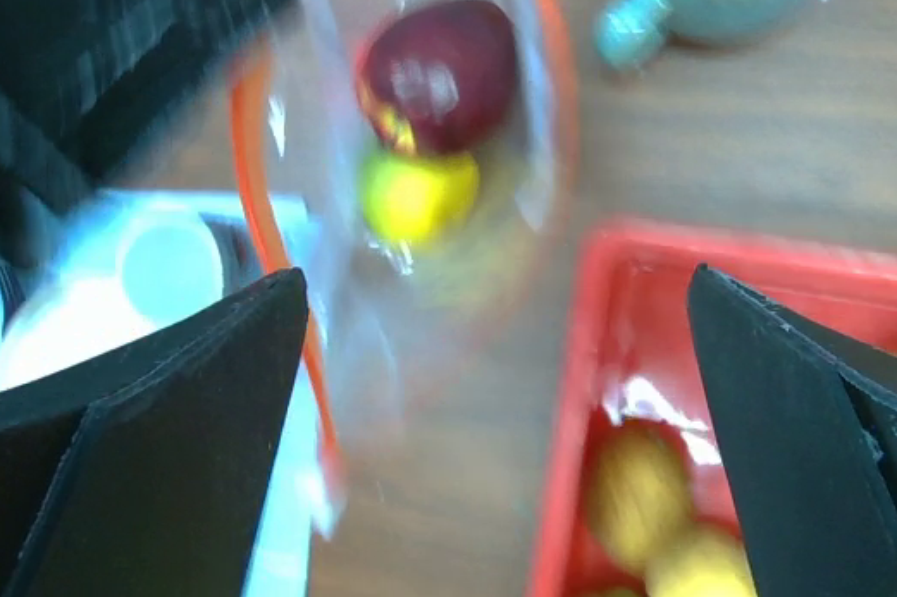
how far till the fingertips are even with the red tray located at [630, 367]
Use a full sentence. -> To be level with the red tray, the gripper must still advance 9.6 centimeters.
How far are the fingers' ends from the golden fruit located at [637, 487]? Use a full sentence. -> The golden fruit located at [637, 487] sits 24.6 centimeters from the gripper's fingertips.
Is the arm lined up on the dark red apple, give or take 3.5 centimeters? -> Nope
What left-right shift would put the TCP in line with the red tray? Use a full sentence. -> The left-right offset of the red tray with respect to the end effector is 7.7 centimeters right.
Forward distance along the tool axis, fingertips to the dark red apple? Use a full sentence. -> The approach depth from the fingertips to the dark red apple is about 16.8 centimeters.
